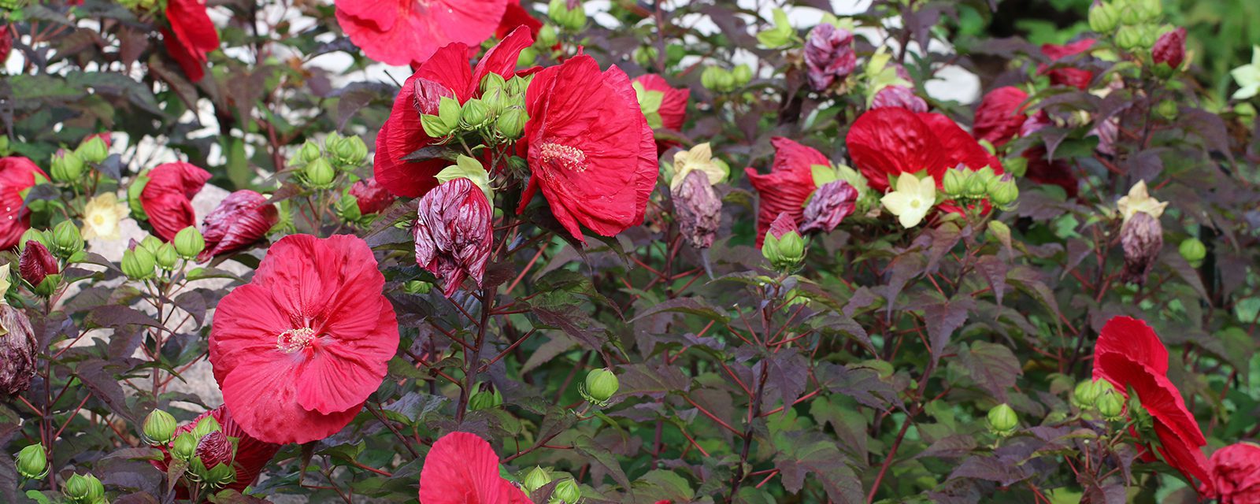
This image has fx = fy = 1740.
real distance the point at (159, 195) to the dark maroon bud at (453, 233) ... 0.6 m
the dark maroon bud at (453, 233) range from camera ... 1.3 m
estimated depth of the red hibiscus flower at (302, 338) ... 1.4 m
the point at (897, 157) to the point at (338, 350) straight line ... 0.7 m
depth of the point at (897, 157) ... 1.8 m
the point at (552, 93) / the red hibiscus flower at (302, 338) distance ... 0.3 m
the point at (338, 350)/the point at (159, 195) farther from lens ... the point at (159, 195)
